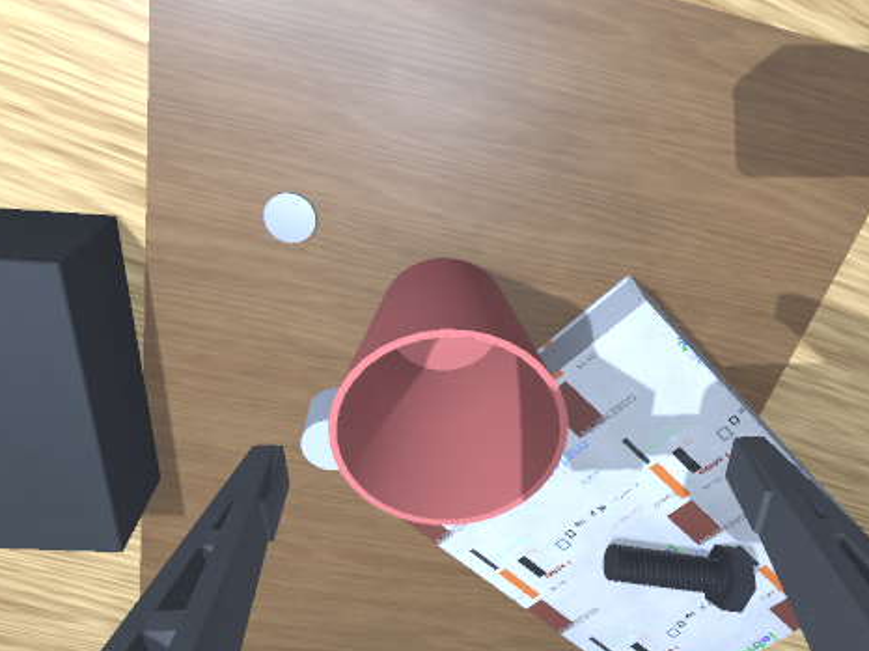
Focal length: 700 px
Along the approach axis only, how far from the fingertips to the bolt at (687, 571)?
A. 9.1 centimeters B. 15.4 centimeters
B
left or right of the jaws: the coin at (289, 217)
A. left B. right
A
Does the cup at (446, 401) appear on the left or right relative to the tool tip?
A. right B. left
B
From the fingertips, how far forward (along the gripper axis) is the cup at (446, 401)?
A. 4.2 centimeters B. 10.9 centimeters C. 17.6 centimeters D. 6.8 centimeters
C
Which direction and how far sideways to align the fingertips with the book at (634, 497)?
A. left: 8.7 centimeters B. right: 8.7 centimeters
B
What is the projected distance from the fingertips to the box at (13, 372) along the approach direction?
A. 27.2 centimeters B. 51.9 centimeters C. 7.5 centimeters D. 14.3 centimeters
D
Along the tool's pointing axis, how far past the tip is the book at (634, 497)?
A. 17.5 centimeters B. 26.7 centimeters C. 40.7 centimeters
A
